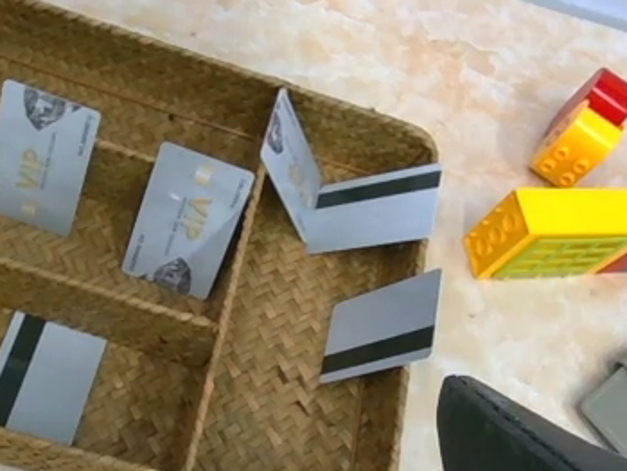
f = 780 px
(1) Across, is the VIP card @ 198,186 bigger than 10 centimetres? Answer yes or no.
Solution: No.
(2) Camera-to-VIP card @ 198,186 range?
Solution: 43.0 centimetres or so.
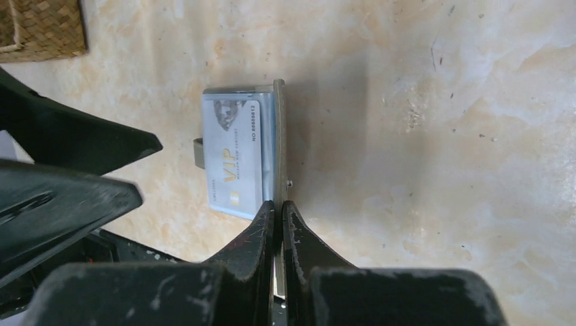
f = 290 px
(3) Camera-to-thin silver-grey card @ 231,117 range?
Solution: 21.3 centimetres or so.
